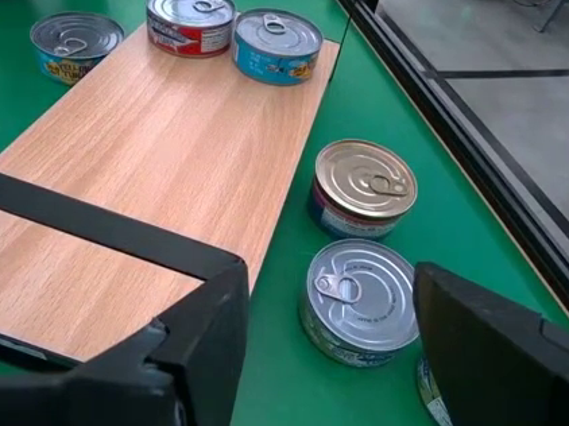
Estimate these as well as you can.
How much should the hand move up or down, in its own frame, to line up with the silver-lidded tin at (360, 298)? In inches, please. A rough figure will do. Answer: Down: 4 inches.
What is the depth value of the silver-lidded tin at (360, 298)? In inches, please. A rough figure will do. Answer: 12 inches.
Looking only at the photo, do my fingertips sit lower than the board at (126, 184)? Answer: Yes.
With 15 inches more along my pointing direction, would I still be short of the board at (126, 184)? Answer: No.
